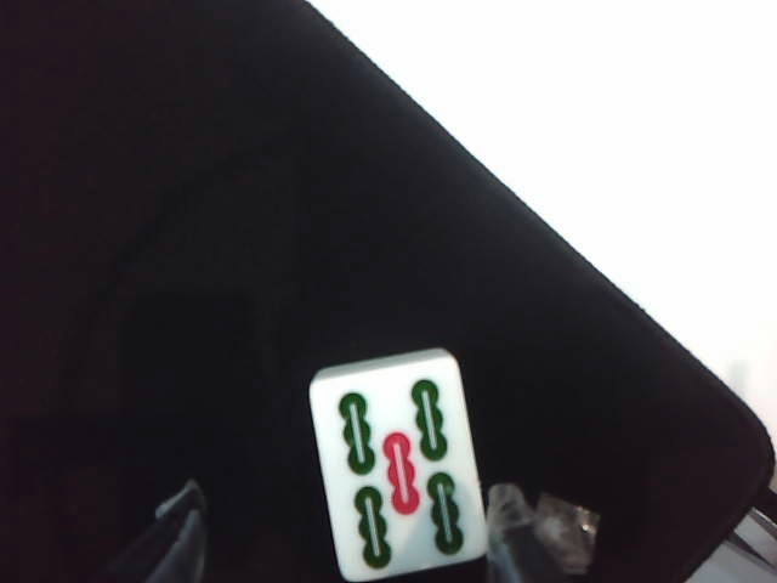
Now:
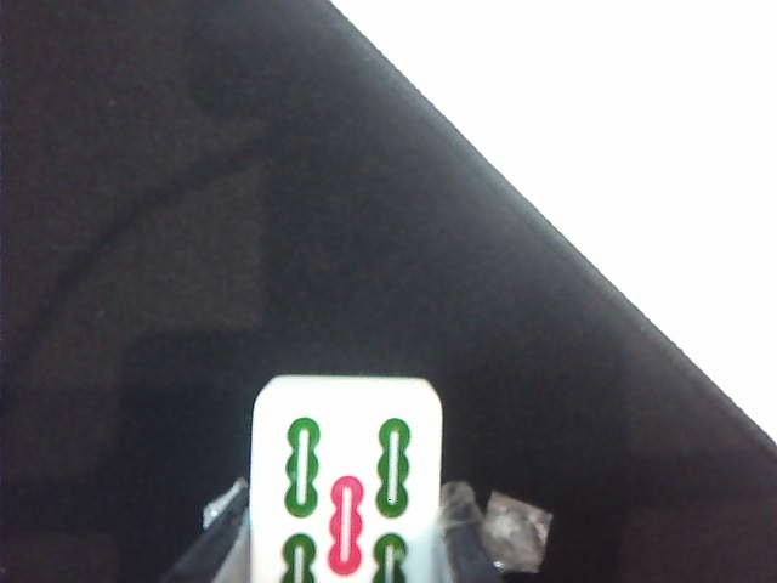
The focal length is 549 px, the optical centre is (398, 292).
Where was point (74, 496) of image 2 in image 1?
[156, 456]
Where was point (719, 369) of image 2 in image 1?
[703, 339]
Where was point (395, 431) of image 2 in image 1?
[424, 391]
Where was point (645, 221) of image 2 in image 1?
[633, 213]
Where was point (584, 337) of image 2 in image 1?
[583, 313]
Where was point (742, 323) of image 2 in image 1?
[722, 299]
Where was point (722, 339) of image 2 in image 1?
[705, 313]
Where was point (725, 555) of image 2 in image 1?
[714, 502]
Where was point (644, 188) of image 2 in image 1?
[631, 184]
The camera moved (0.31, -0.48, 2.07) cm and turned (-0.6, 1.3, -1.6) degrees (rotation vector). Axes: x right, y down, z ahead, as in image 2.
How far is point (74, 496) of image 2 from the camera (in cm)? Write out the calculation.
Same point in image 1: (156, 456)
Lens distortion: small
Without the rotation = (156, 456) rotated by (0.6, -1.3, 1.6) degrees = (137, 444)
Parallax in x = 137 − 74 = 63 px
Pixels from centre = 137 − 398 = -261 px
Depth = (focal length × move right − pixels from centre × move ahead) / parallax = (549 × 0.31 − (-261) × 2.07) / 63 = (170.19 − (-540.27)) / 63 = 710.46 / 63 = 11.3 cm
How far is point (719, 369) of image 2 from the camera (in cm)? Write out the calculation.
Same point in image 1: (703, 339)
Lens distortion: small
Without the rotation = (703, 339) rotated by (0.6, -1.3, 1.6) degrees = (685, 341)
Parallax in x = 685 − 719 = -34 px
Pixels from centre = 685 − 398 = 287 px
Depth = (focal length × move right − pixels from centre × move ahead) / parallax = (549 × 0.31 − 287 × 2.07) / (-34) = (170.19 − 594.09) / (-34) = -423.9 / (-34) = 12.5 cm
